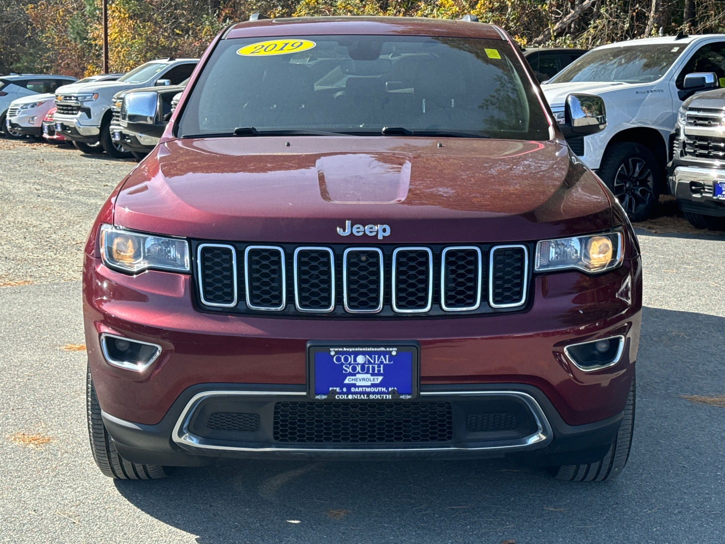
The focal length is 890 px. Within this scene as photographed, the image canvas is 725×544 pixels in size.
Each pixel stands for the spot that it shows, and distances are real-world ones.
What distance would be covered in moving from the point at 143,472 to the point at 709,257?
6065mm

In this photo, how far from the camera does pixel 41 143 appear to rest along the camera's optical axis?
2135cm

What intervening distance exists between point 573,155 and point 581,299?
3.37 feet

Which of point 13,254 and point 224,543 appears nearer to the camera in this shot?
point 224,543

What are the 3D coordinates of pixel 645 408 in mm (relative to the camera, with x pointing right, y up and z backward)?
(1328, -641, -4183)

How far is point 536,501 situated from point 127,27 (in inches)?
1612

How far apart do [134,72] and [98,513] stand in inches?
648

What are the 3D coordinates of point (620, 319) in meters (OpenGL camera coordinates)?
(0.84, -0.15, -2.89)

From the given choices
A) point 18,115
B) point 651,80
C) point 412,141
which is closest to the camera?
point 412,141

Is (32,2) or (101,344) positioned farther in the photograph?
(32,2)

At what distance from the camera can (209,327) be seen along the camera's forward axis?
2.72m

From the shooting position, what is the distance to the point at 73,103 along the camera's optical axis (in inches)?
678

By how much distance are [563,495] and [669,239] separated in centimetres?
597

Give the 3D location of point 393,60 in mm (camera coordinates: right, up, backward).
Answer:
(147, 1009, -4267)

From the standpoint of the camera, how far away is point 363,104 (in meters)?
4.03

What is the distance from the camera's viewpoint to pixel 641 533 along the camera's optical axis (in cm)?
300

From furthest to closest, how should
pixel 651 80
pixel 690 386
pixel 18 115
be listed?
pixel 18 115 → pixel 651 80 → pixel 690 386

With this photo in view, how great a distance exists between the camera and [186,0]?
37.7 metres

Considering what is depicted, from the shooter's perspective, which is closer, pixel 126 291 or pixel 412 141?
pixel 126 291

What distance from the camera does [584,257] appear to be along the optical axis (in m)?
2.88

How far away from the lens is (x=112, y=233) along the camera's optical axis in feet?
9.66

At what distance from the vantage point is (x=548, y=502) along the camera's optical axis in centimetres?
324

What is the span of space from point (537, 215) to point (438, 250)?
35cm
